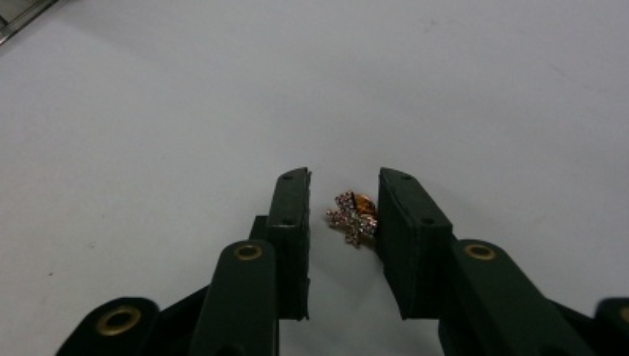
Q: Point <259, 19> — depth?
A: 16.0 centimetres
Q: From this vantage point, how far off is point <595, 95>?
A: 14.0 centimetres
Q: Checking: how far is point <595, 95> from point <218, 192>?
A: 15.5 centimetres
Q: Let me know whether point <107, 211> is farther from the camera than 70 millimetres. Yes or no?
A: yes
